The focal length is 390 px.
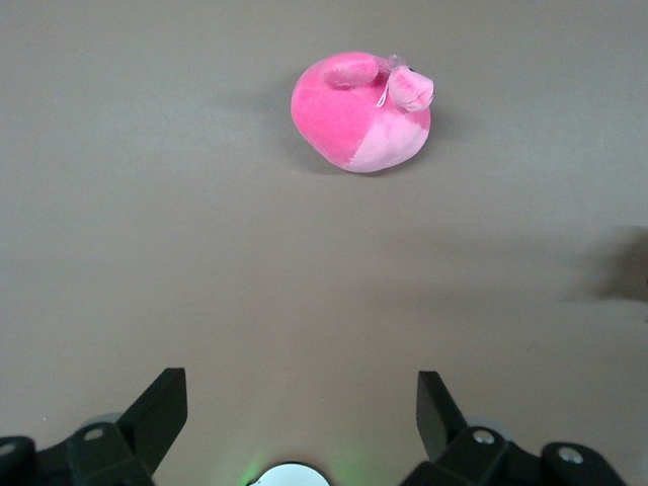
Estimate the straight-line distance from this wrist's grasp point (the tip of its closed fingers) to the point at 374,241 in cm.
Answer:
45.7

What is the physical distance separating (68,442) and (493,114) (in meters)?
0.608

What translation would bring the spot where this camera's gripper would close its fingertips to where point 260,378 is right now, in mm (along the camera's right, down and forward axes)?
(-101, 157, 494)

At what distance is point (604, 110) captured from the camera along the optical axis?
559 millimetres

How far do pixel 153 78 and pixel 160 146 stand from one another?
0.098m

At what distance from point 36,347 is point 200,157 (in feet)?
1.441

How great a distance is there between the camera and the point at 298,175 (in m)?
0.594

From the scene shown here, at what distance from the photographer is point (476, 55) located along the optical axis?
0.552 meters

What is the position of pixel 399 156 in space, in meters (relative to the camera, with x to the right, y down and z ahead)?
(0.094, -0.118, 0.511)

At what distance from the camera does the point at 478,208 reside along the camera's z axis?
59.2cm

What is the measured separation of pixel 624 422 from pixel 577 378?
0.370 ft

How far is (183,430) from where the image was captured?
68.2cm

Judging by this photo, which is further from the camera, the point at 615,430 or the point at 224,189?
the point at 615,430

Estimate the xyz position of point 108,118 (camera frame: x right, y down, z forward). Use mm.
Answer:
(-330, -194, 589)

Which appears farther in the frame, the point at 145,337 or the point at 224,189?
the point at 145,337

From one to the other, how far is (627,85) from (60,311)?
0.939 meters

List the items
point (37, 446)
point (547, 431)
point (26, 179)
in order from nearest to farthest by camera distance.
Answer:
1. point (26, 179)
2. point (547, 431)
3. point (37, 446)

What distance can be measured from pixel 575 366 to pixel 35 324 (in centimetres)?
89.8

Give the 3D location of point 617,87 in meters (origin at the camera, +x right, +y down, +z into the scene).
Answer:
(0.412, -0.227, 0.552)

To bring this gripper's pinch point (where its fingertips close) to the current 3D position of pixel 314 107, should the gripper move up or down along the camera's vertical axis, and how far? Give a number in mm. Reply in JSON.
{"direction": "up", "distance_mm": 232}

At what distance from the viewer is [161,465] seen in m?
0.697

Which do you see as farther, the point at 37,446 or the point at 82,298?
the point at 37,446

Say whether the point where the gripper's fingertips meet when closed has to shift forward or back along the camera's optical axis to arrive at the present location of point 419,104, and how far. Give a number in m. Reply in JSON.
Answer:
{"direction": "forward", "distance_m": 0.254}

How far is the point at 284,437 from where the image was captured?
677mm

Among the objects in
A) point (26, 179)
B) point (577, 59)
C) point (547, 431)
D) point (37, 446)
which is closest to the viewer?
point (577, 59)

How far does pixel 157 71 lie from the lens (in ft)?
1.881

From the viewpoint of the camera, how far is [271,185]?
1.961ft
